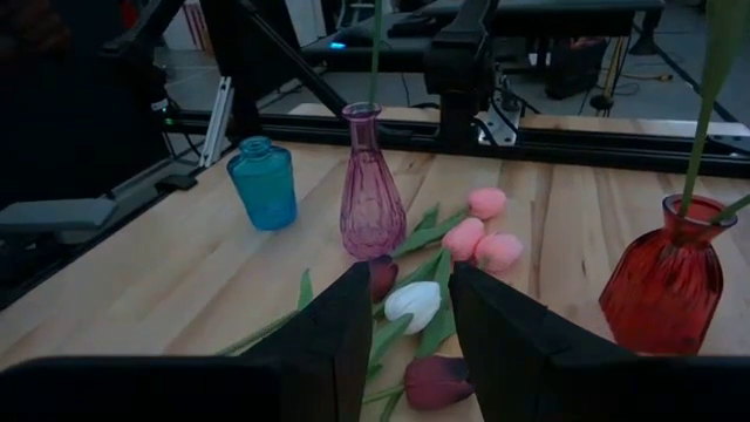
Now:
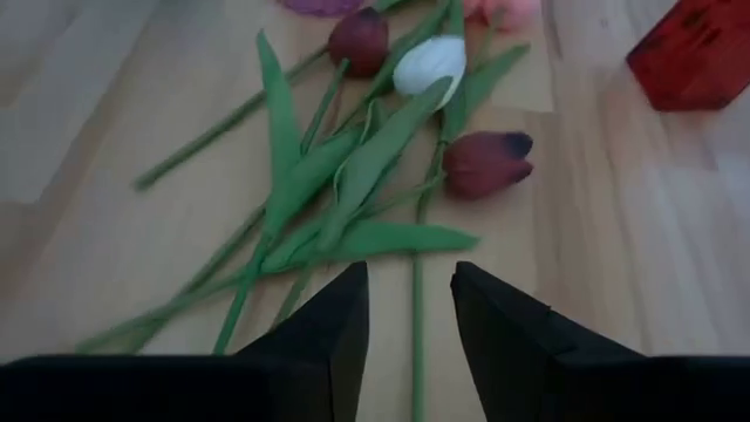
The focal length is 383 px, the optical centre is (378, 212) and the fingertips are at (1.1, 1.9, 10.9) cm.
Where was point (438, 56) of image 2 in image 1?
[414, 296]
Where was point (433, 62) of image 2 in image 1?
[408, 300]
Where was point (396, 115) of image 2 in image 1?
[373, 334]
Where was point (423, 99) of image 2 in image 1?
[393, 326]
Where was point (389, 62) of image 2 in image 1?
[388, 294]
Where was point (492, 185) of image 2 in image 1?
[435, 401]
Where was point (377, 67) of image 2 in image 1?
[382, 296]
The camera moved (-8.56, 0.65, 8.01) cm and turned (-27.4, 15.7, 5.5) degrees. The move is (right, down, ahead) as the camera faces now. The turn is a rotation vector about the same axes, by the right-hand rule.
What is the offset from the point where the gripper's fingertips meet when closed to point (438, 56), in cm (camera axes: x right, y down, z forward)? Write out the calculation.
In image 1: (414, 296)
Lens distortion: small
Without the rotation = (414, 296) rotated by (27.4, -15.7, -5.5) degrees = (305, 109)
Shift in x = 305 - 438 = -133 px
Pixels from centre = 305 - 378 = -73 px
Depth = (focal length * move right - pixels from centre * move ahead) / shift = (383 * (-8.56) - (-73) * 8.01) / (-133) = (-3278.48 - (-584.73)) / (-133) = -2693.75 / (-133) = 20.3 cm
Right of the camera = (x - centre x) * depth / focal length = (438 - 378) * 20.3 / 383 = 3.2 cm
Down from the camera = (y - centre y) * depth / focal length = (56 - 212) * 20.3 / 383 = -8.3 cm
From the fingertips = (right, down, depth) - fingertips = (3.2, -8.3, 20.3) - (1.1, 1.9, 10.9) = (2.1, -10.2, 9.4) cm
Is that point where the fingertips would close? no
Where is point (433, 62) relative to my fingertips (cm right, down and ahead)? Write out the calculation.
In image 1: (408, 300)
Lens distortion: small
Without the rotation = (408, 300) rotated by (27.4, -15.7, -5.5) degrees = (299, 114)
Shift in x = 299 - 433 = -134 px
Pixels from centre = 299 - 378 = -79 px
Depth = (focal length * move right - pixels from centre * move ahead) / shift = (383 * (-8.56) - (-79) * 8.01) / (-134) = (-3278.48 - (-632.79)) / (-134) = -2645.69 / (-134) = 19.7 cm
Right of the camera = (x - centre x) * depth / focal length = (433 - 378) * 19.7 / 383 = 2.8 cm
Down from the camera = (y - centre y) * depth / focal length = (62 - 212) * 19.7 / 383 = -7.7 cm
From the fingertips = (right, down, depth) - fingertips = (2.8, -7.7, 19.7) - (1.1, 1.9, 10.9) = (1.7, -9.6, 8.8) cm
Is that point where the fingertips would close? no
